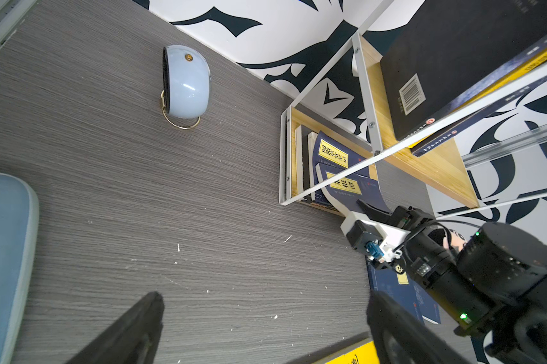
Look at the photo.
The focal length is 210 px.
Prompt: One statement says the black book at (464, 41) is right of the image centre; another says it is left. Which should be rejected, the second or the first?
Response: The second

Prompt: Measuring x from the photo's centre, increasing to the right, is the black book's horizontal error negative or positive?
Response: Positive

